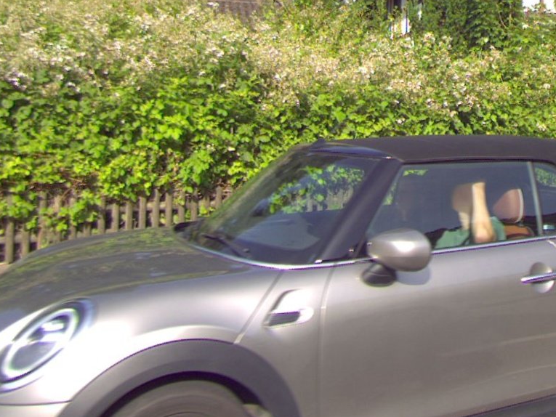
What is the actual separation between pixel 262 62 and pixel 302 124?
28.2 inches

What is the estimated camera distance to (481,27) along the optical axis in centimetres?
1160

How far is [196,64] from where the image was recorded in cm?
713

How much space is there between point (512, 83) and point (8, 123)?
5.40m

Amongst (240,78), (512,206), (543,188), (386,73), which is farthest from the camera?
(386,73)

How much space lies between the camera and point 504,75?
8803mm

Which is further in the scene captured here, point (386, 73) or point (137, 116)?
point (386, 73)

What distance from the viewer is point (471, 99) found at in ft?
25.6

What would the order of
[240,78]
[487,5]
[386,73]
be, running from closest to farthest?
[240,78], [386,73], [487,5]

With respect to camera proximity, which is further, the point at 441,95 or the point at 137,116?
the point at 441,95

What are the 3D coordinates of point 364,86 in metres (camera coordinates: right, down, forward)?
(0.89, -1.20, 7.28)

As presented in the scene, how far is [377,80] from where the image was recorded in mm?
7958

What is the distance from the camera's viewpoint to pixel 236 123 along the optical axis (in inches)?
265

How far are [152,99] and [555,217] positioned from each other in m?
3.97

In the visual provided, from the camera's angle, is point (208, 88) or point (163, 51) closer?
point (208, 88)

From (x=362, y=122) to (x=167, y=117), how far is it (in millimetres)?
2003

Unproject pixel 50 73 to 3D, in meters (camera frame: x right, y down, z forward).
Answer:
(-1.93, -1.15, 6.54)

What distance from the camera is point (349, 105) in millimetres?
7315

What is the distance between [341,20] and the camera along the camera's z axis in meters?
13.9

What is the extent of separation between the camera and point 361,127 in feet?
23.8

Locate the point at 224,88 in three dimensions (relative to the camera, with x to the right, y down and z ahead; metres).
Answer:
(-0.48, -1.07, 6.77)

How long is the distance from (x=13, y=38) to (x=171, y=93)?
1709 mm

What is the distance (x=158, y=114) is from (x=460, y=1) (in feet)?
24.9
